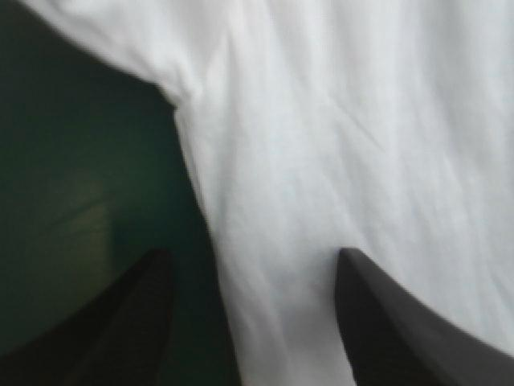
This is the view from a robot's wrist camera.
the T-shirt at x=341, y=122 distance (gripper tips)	2 inches.
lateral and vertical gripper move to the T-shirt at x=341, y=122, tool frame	Right by 1 inch / up by 2 inches.
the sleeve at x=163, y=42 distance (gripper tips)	3 inches.
